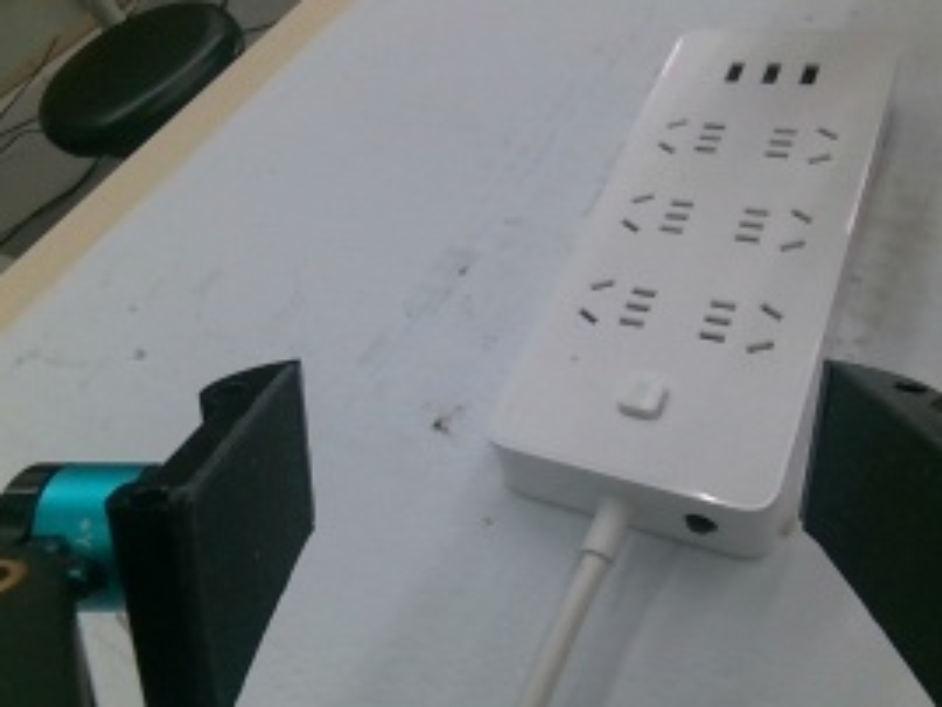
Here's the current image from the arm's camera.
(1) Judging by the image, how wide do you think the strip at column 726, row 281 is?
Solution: 8.4 cm
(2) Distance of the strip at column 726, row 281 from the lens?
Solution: 24.1 cm
